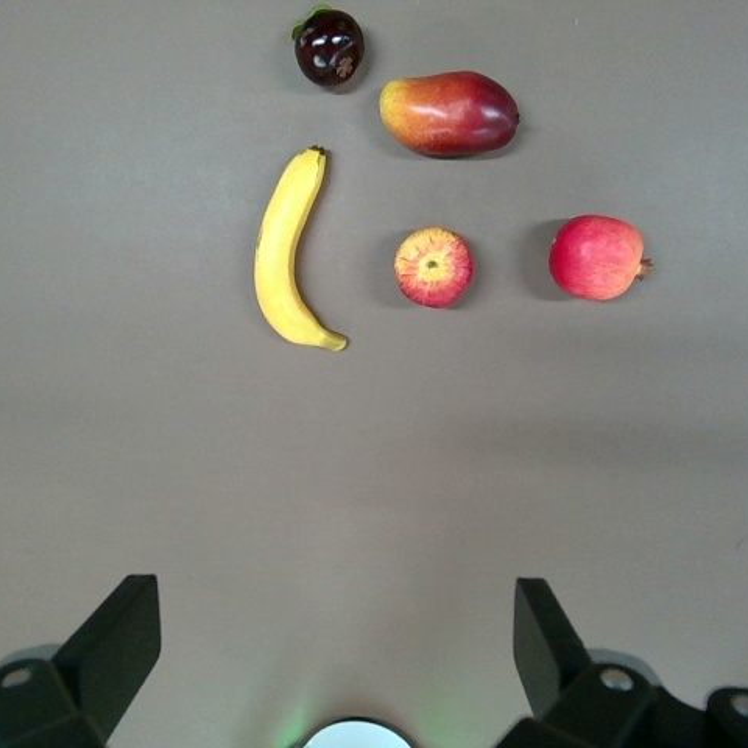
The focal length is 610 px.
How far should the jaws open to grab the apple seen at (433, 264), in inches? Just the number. 2.7
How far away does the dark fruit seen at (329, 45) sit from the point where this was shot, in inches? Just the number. 20.0
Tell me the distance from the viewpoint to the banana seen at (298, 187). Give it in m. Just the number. 0.555
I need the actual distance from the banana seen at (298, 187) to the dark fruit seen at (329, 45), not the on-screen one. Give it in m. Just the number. 0.120
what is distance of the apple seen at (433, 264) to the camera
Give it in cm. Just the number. 52.5
